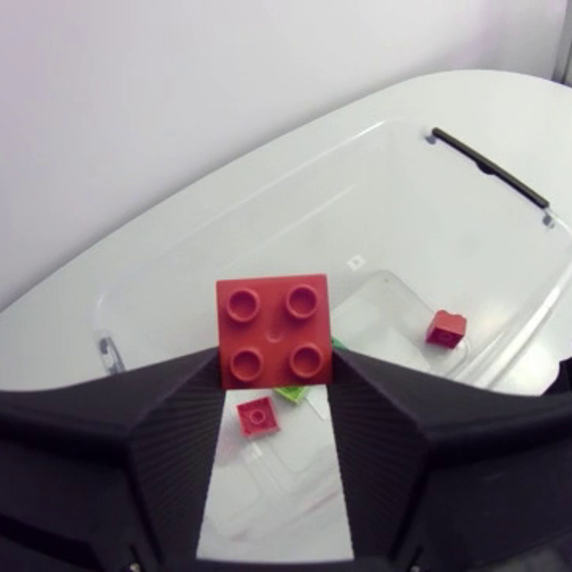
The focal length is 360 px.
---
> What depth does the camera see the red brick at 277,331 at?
The depth is 10.1 cm.
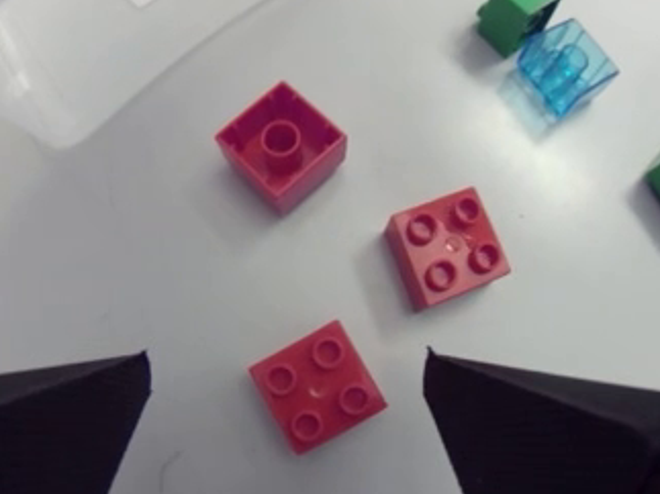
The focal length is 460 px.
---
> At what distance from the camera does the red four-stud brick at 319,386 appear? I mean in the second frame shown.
Roughly 13.3 cm from the viewpoint.
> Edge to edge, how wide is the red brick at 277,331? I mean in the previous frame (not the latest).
Approximately 3.2 cm.
